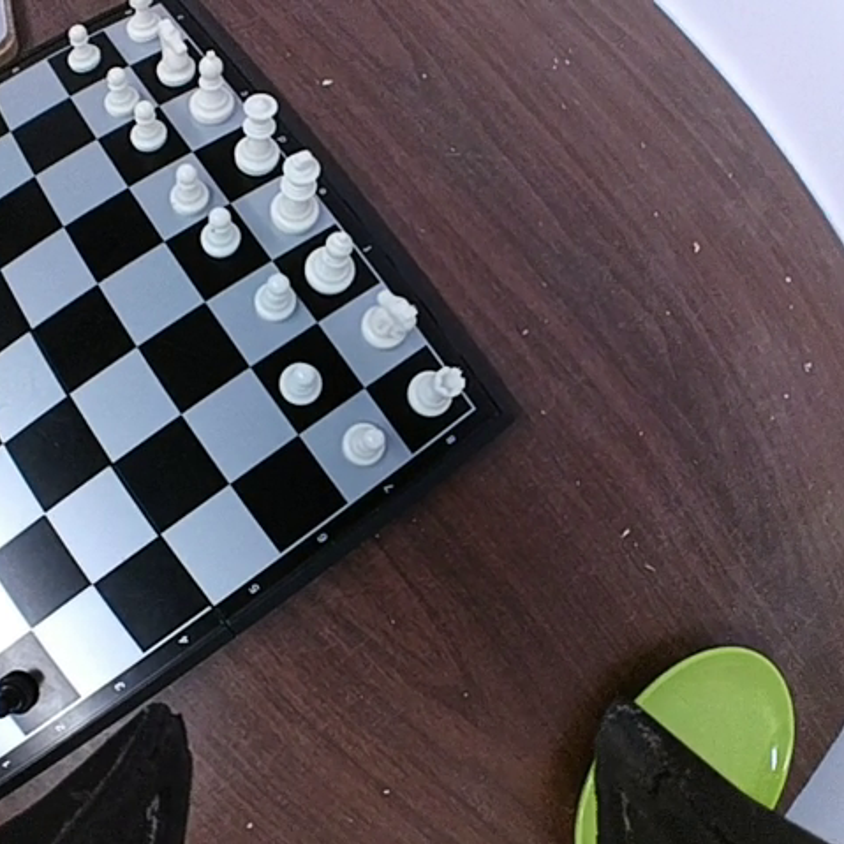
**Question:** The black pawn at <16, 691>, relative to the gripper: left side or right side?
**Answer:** Left, I think.

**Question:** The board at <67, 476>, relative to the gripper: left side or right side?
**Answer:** Left, I think.

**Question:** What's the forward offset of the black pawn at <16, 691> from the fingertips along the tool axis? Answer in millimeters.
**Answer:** Close to 57mm.

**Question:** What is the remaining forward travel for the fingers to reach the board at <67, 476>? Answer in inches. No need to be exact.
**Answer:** 4in more.

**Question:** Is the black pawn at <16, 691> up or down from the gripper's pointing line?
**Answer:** Shift down.

